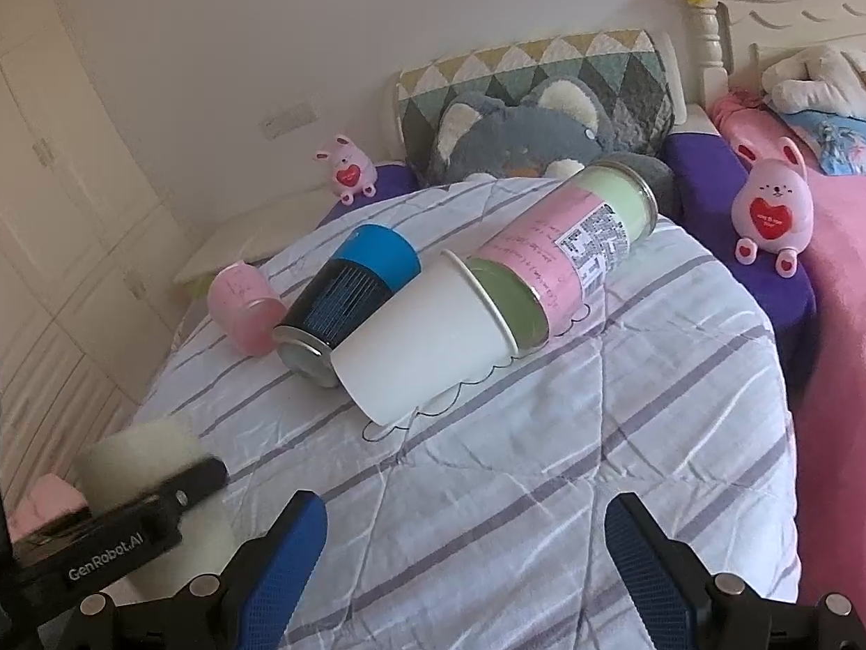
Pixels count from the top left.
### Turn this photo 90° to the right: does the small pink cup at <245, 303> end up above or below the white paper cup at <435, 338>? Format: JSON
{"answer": "above"}

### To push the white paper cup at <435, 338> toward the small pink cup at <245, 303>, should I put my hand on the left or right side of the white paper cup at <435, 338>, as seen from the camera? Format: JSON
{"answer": "right"}

